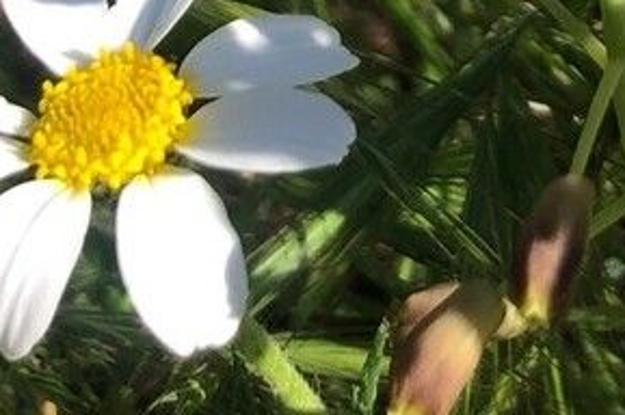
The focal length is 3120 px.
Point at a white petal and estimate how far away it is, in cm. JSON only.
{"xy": [264, 55], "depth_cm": 22.6}
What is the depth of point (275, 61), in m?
0.226
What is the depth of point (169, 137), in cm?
22.1
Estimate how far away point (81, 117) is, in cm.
22.0
